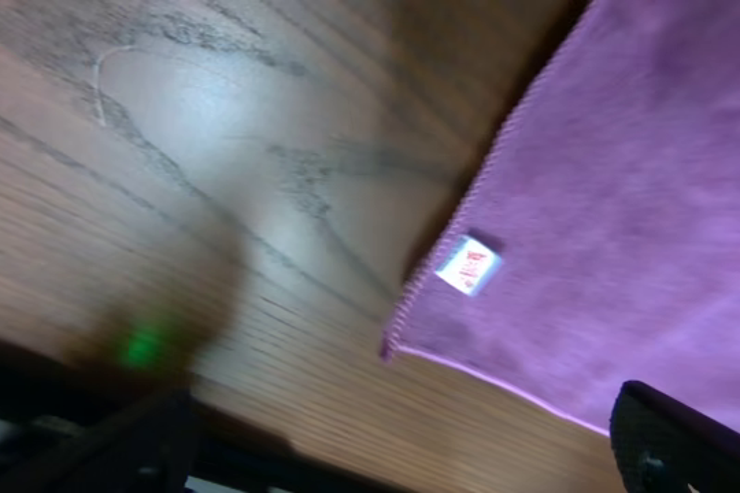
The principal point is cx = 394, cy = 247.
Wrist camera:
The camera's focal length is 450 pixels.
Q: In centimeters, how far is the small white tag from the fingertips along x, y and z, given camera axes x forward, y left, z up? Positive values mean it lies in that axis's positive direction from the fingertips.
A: [8.6, -3.0, 2.4]
